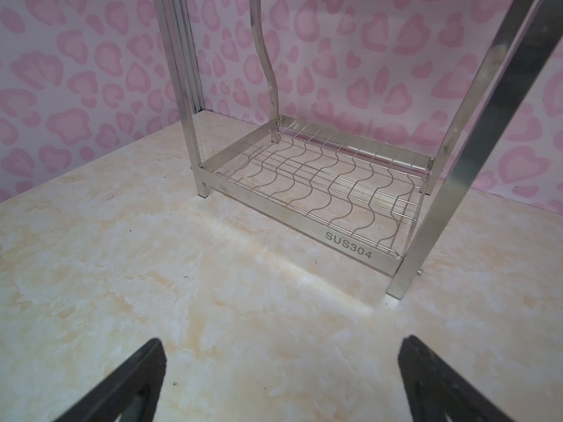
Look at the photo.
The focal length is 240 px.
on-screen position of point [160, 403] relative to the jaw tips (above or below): Below
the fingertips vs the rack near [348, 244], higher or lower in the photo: Lower
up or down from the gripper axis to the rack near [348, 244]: Down
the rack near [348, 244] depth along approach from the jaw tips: 8 in
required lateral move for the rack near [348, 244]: Right
